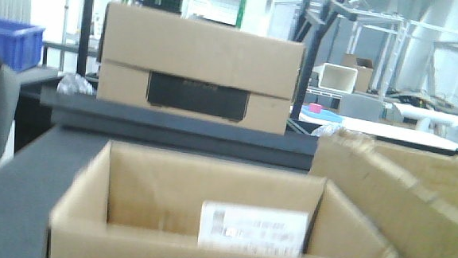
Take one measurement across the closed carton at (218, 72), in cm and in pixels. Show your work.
Actual size ≈ 48.1 cm
Opposite edges: (101, 48), (294, 88)
Size in the image = sqrt((294 - 101)^2 + (88 - 48)^2) = 197 px
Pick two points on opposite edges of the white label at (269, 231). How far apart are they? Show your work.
Actual size ≈ 10.5 cm
Opposite edges: (199, 222), (307, 236)
Size in the image = sqrt((307 - 199)^2 + (236 - 222)^2) = 109 px
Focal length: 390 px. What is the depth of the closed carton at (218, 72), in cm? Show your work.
Depth = focal length * actual size / size in the image = 390 * 48.1 / 197 = 95.2 cm
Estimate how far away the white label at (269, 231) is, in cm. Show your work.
Depth = focal length * actual size / size in the image = 390 * 10.5 / 109 = 37.6 cm
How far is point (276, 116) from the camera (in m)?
0.99
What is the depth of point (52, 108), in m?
0.89
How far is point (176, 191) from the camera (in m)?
0.36
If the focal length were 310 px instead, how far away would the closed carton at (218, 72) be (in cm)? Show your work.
Depth = focal length * actual size / size in the image = 310 * 48.1 / 197 = 75.7 cm
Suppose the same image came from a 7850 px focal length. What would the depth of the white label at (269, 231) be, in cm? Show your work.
Depth = focal length * actual size / size in the image = 7850 * 10.5 / 109 = 756.2 cm
